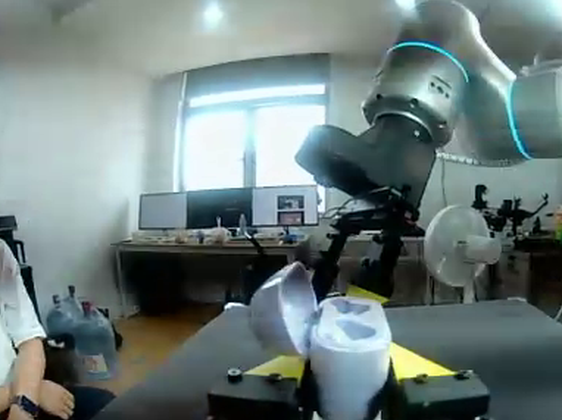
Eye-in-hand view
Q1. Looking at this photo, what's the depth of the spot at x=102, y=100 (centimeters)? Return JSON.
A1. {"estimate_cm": 240.6}

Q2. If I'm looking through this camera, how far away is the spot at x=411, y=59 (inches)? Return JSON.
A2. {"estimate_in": 10.0}

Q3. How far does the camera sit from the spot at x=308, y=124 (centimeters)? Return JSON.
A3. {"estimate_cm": 300.0}

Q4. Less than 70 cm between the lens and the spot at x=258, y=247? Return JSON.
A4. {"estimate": false}

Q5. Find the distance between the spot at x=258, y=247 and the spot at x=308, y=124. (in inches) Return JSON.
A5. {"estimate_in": 71.2}

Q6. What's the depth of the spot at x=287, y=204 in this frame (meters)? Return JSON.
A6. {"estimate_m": 2.559}

